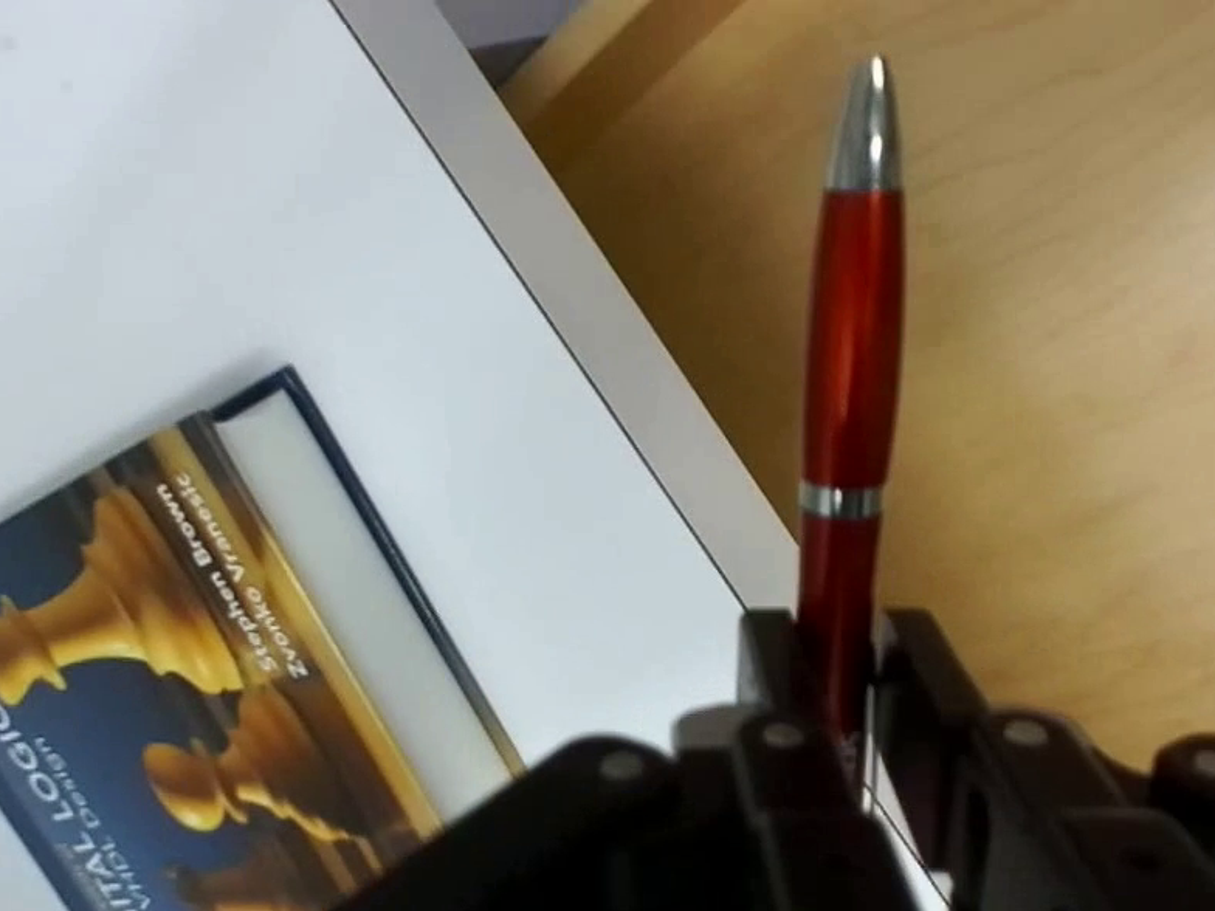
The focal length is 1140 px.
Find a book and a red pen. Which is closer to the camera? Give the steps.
Book: pixel (174, 648), depth ~ 35.7 cm
Red pen: pixel (856, 273), depth ~ 14.1 cm
Depths: 14.1 < 35.7
Closer: red pen
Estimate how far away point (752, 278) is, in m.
0.415
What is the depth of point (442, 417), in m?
0.317
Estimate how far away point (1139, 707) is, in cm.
42.1
